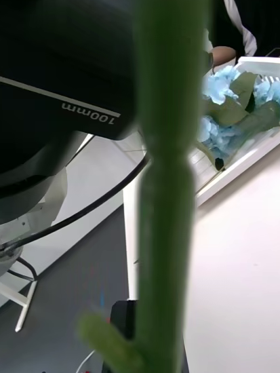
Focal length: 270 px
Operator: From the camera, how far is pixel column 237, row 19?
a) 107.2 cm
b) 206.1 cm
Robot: a) 107.2 cm
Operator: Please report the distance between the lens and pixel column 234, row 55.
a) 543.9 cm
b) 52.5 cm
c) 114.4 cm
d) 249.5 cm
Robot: c) 114.4 cm
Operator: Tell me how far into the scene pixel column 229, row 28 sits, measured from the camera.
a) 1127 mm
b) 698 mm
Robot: a) 1127 mm
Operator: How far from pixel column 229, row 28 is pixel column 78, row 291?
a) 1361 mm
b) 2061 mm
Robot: b) 2061 mm
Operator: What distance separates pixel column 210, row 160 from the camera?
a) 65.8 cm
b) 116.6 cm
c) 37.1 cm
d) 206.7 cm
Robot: a) 65.8 cm
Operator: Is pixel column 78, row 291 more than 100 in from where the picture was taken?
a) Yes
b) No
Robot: b) No
